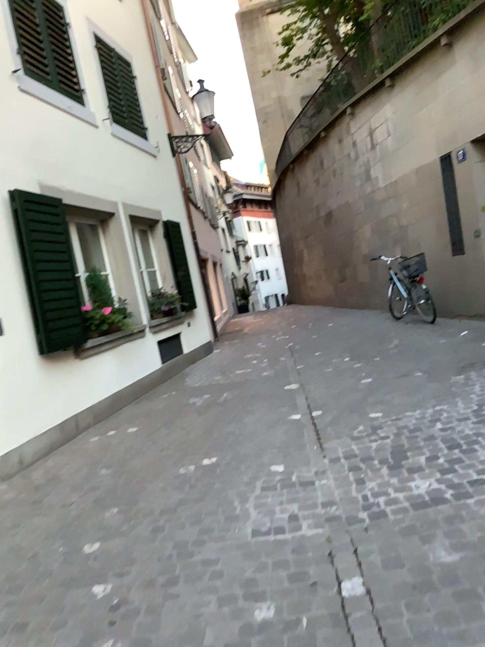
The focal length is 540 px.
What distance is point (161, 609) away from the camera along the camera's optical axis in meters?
2.24

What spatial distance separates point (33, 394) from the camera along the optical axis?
15.6 ft

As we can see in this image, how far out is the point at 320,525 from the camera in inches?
109

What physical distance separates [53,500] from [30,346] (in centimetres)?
165

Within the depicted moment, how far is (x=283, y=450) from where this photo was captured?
4.00m

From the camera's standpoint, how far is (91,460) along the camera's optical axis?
14.4 feet

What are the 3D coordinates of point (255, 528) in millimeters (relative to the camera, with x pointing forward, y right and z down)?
(2846, 73, 1121)

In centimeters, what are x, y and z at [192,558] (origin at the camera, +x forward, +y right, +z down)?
(262, -24, 118)

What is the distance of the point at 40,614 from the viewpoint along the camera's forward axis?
7.75ft

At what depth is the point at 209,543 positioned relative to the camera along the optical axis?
275 cm

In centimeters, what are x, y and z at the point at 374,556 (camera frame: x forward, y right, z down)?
(239, 59, 106)

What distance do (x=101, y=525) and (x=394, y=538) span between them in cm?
167

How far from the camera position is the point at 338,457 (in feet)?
11.9

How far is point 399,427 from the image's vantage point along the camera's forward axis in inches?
155

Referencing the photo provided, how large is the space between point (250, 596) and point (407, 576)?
0.65 meters
